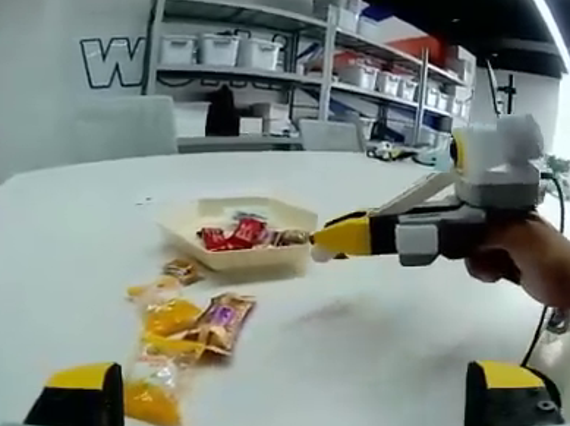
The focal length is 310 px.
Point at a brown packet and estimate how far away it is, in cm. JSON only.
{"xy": [219, 325], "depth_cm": 23.3}
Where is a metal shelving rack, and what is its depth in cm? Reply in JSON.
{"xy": [189, 10], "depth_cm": 195.9}
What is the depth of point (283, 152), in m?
1.310
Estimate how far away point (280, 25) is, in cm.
252.4
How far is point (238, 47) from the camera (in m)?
2.106
